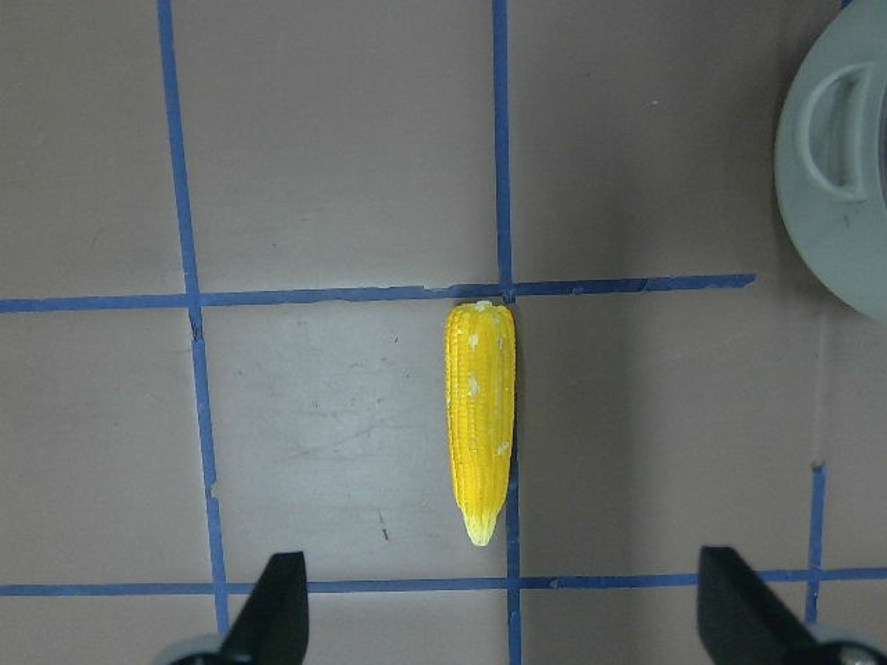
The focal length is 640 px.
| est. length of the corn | 0.178 m. |
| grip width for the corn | 0.047 m. |
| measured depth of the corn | 0.436 m. |
